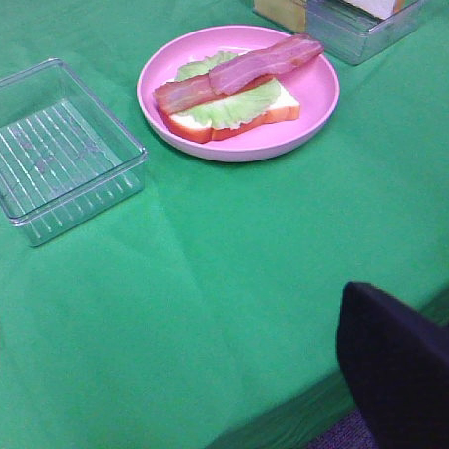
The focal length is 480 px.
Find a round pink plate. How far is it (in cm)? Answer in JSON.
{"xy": [314, 85], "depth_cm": 53.2}
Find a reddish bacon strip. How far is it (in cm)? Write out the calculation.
Pixel: (255, 67)
Edges: (157, 104), (319, 44)
Size in pixels = sqrt((319 - 157)^2 + (104 - 44)^2) = 173 px
Actual size: about 19.1 cm
Distance from the camera = focal length * actual size / size in pixels = 480 * 19.1 / 173 = 53.0 cm
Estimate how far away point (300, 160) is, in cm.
48.2
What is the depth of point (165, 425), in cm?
33.4
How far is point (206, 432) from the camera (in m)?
0.330
